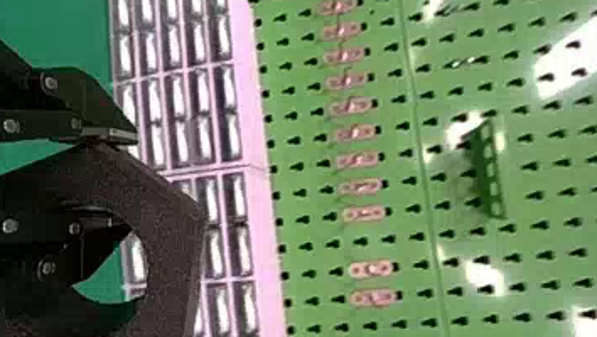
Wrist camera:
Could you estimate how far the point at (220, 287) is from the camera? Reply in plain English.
From the lens, the point at (220, 287) is about 529 millimeters away.
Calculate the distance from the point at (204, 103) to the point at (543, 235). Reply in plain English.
From the point at (204, 103) to the point at (543, 235) it is 596 millimeters.
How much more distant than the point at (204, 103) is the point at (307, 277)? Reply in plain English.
The difference in camera distance, the point at (307, 277) minus the point at (204, 103), is 106 millimeters.
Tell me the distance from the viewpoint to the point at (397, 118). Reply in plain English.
The distance between the lens and the point at (397, 118) is 672 millimeters.
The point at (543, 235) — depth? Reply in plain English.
The point at (543, 235) sits 617 millimeters from the camera.
